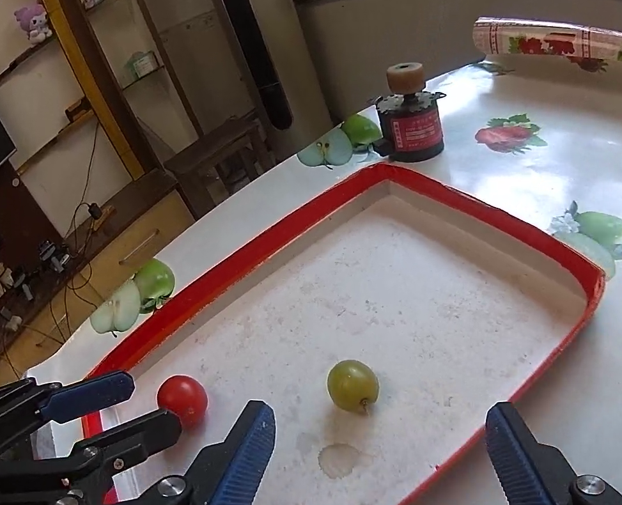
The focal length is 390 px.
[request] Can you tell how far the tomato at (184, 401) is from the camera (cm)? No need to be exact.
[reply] 21 cm
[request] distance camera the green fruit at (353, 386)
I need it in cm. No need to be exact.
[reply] 18 cm
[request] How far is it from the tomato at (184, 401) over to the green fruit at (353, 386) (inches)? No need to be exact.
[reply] 4 in
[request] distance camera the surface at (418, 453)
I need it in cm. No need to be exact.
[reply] 16 cm
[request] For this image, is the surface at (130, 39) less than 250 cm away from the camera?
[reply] yes
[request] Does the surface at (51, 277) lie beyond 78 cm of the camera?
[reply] yes
